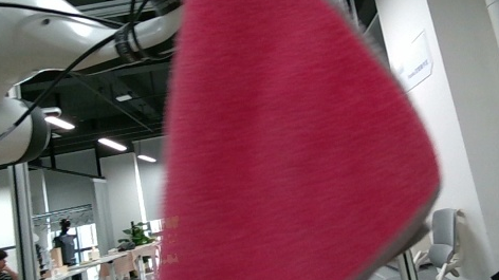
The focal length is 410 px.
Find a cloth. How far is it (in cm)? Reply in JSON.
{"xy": [279, 163], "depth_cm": 13.2}
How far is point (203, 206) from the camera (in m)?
0.13
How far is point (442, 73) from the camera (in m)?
2.70
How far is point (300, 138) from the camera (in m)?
0.13
